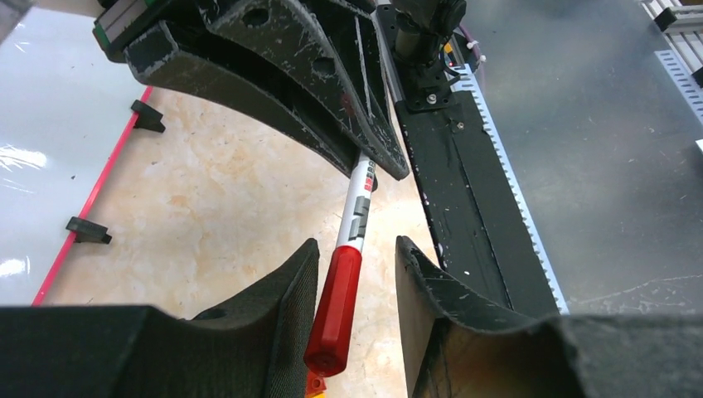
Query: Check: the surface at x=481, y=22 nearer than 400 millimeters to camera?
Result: nope
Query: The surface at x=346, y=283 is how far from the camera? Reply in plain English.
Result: The depth is 116 millimeters.
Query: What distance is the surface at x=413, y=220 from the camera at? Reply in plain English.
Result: 427 millimeters, roughly.
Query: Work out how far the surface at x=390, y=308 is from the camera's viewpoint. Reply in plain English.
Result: Roughly 383 millimeters.
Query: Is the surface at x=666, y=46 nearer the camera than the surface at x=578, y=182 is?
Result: nope
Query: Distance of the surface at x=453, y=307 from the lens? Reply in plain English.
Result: That's 77 millimeters.
